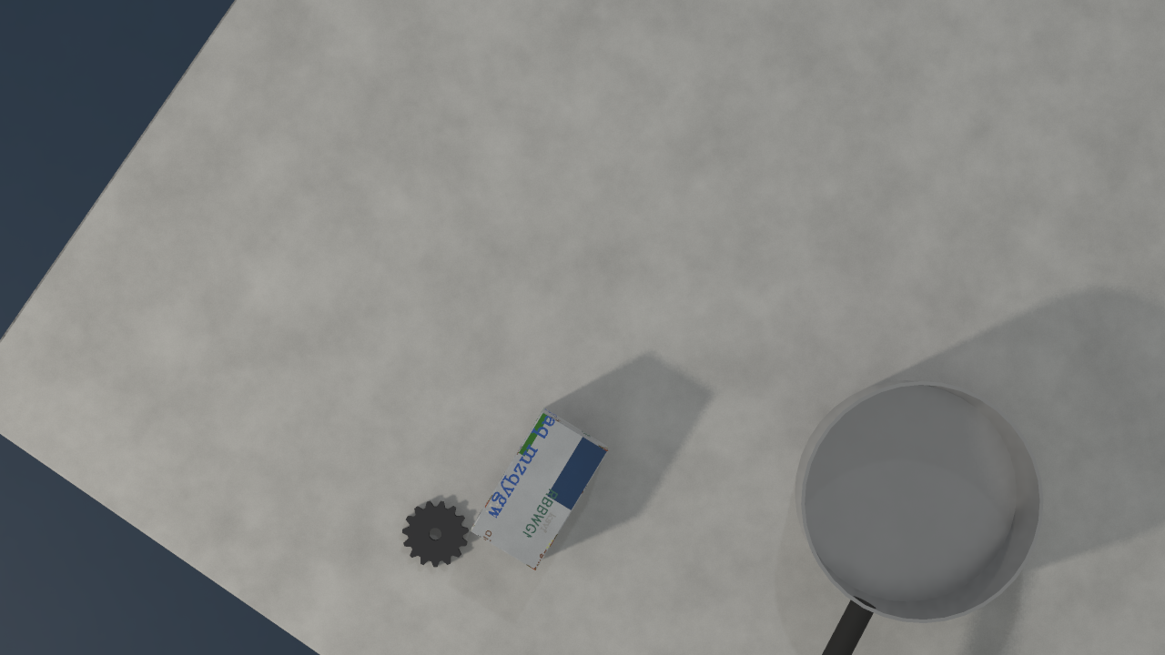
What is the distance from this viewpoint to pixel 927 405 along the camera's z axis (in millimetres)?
2588

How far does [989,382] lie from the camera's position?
2592mm

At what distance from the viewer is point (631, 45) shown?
101.88 inches

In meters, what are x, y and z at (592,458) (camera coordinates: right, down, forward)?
(0.009, 0.109, 2.514)

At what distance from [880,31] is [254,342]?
1.977 feet

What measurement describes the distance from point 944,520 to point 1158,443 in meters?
0.20

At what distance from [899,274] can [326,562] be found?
1.817 feet

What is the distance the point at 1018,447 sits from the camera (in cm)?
252.1

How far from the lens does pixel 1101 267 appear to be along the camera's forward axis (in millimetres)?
2591

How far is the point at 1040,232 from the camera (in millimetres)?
2590

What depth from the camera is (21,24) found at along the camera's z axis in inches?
126.82

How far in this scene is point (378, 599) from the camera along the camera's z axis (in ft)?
8.51

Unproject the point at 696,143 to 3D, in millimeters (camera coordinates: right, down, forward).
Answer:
(98, -159, 2589)

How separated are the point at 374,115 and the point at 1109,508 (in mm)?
719
